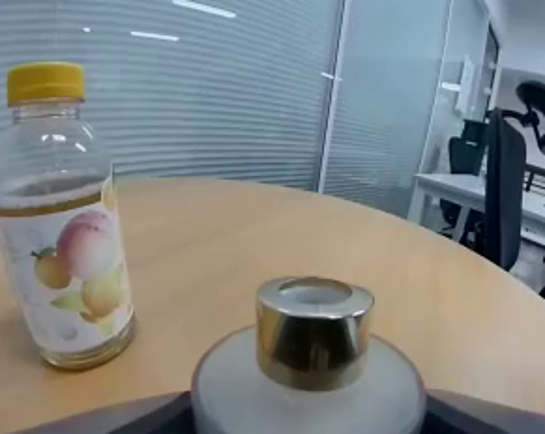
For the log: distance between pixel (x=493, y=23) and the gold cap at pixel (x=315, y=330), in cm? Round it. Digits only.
361

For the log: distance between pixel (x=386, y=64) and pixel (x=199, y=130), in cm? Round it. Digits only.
100

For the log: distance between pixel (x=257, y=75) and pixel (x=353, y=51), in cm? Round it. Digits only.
49

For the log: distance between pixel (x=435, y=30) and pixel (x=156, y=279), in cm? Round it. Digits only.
202

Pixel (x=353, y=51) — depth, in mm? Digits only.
1073

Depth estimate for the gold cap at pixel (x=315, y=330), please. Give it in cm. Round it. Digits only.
5

